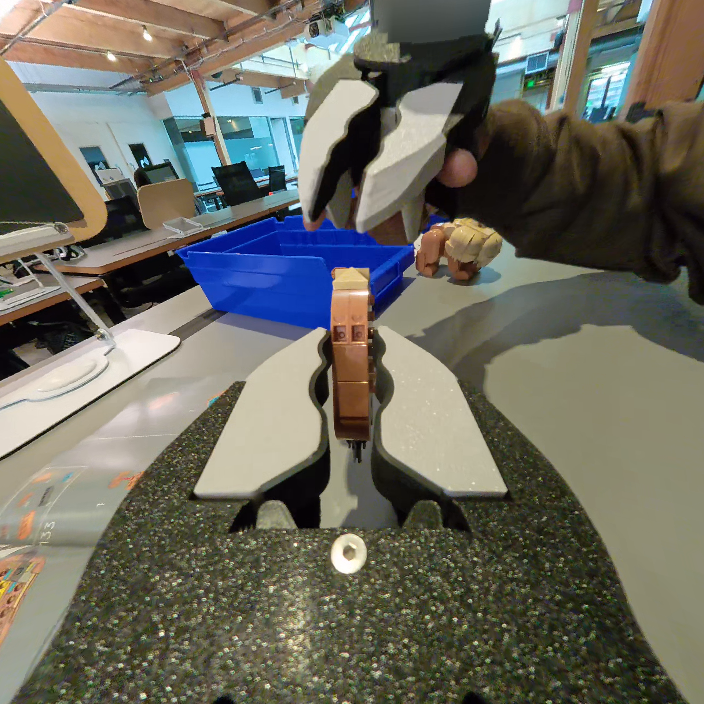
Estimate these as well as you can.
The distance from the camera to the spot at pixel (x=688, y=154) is 9 inches.
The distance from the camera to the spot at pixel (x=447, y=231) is 17 inches.
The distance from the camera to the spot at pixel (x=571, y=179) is 9 inches.
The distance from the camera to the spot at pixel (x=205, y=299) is 22 inches.
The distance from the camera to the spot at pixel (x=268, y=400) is 3 inches.
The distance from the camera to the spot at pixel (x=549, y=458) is 8 inches.
